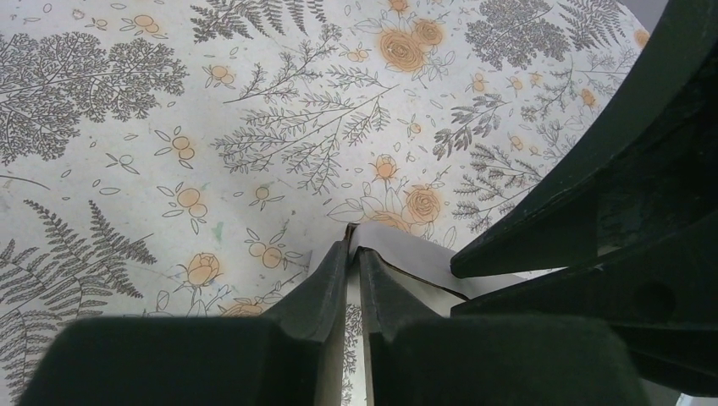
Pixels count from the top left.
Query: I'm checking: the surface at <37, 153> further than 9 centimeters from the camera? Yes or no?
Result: Yes.
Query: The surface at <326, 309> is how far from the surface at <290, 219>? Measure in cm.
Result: 15 centimeters.
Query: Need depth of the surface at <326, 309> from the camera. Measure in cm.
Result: 9 centimeters.
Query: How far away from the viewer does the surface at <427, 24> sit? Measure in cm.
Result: 34 centimeters.
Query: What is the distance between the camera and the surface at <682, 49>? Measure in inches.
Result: 3 inches.
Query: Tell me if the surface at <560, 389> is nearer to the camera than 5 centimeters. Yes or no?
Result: Yes.
